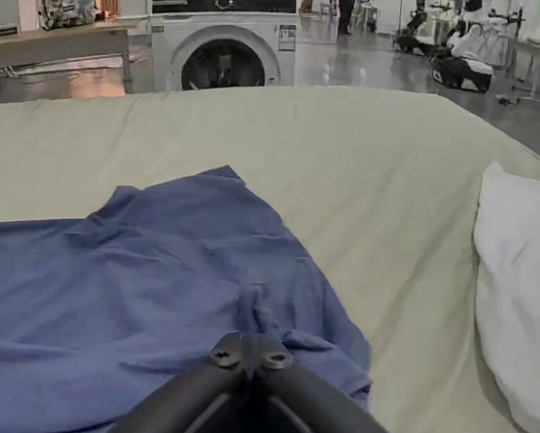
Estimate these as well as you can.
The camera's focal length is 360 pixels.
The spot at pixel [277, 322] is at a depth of 28.5 centimetres.
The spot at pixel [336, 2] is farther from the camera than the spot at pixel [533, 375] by 610.7 centimetres.
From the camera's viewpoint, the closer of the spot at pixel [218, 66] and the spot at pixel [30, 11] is the spot at pixel [218, 66].
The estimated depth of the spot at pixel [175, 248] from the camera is 35.1 centimetres.
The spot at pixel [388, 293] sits 32.6 centimetres from the camera.
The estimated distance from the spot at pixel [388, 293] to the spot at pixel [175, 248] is 21.2 centimetres.
